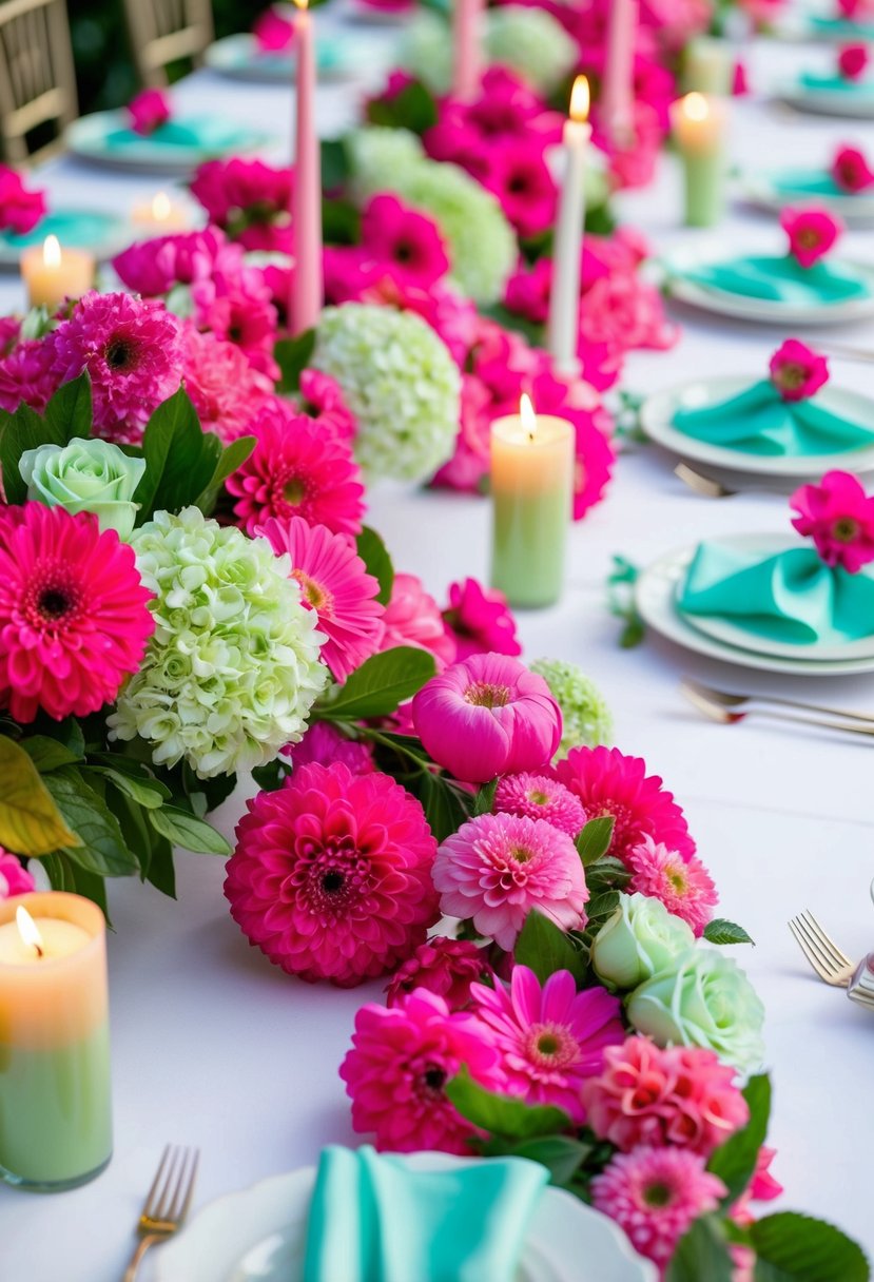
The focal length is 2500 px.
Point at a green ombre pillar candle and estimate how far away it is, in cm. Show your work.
Position in the image: (532, 504)
Edges: (529, 402), (529, 606)
Apparent size = 606 - 402 = 204 px
Actual size ≈ 15.2 cm
Depth = focal length · actual size / apparent size = 2500 · 15.2 / 204 = 186.3 cm
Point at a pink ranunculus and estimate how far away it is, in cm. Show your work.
Position in the image: (487, 718)
Edges: (413, 712), (560, 724)
Apparent size = √((560 - 413)² + (724 - 712)²) = 147 px
Actual size ≈ 8.8 cm
Depth = focal length · actual size / apparent size = 2500 · 8.8 / 147 = 149.7 cm
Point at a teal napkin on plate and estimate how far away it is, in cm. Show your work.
Position in the image: (780, 279)
Edges: (683, 272), (869, 289)
Apparent size = √((869 - 683)² + (289 - 272)²) = 187 px
Actual size ≈ 18.7 cm
Depth = focal length · actual size / apparent size = 2500 · 18.7 / 187 = 250.0 cm
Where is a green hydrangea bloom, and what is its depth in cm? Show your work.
Position in the image: (219, 648)
Edges: (196, 508), (227, 772)
Apparent size = √((227 - 196)² + (772 - 508)²) = 266 px
Actual size ≈ 15.1 cm
Depth = focal length · actual size / apparent size = 2500 · 15.1 / 266 = 141.9 cm
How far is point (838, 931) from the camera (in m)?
1.515
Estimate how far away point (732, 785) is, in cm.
165.4
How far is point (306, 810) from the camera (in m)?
1.415
